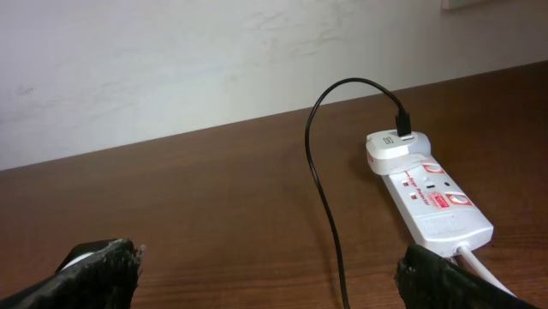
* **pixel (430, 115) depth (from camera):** 47.7 centimetres
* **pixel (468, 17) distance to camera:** 51.4 centimetres
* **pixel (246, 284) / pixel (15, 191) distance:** 60.1 centimetres
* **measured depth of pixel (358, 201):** 34.4 centimetres
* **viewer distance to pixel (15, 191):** 58.3 centimetres
